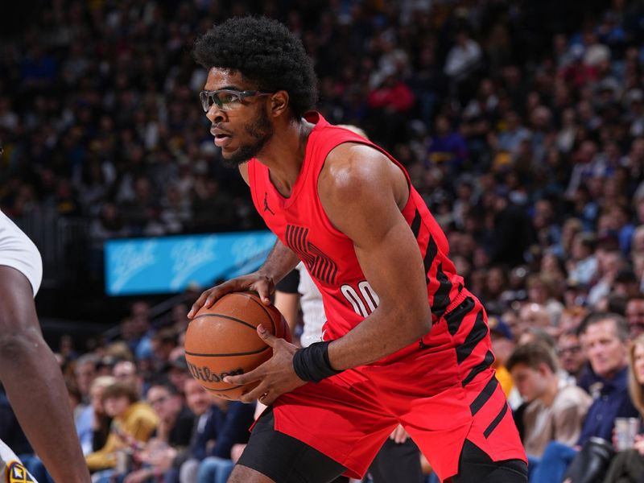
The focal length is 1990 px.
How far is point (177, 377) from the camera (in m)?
16.380
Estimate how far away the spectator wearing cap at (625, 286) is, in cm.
1504.1
